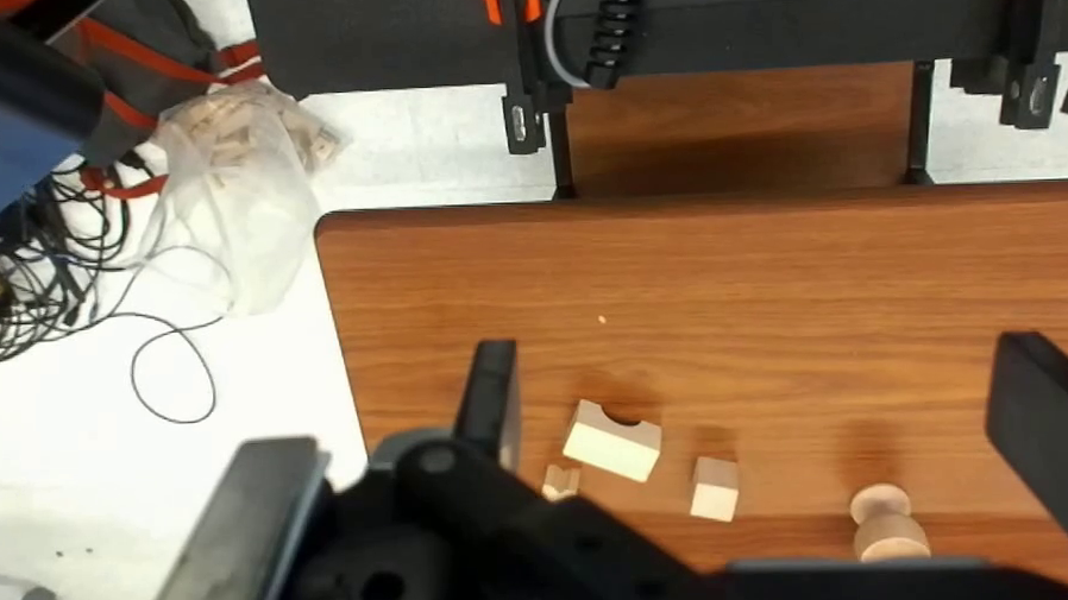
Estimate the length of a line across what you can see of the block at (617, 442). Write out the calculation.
Physical span ≈ 6.1 cm
Opposite edges: (571, 426), (657, 457)
Apparent span = √((657 − 571)² + (457 − 426)²) = 91 px
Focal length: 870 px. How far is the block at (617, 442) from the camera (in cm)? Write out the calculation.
Depth = focal length × physical span / apparent span = 870 × 6.1 / 91 = 58.3 cm
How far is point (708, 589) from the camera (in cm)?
8.3
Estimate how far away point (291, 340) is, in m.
1.57
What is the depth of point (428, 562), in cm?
10.8
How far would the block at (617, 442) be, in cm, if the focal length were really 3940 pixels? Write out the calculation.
Depth = focal length × physical span / apparent span = 3940 × 6.1 / 91 = 264.1 cm
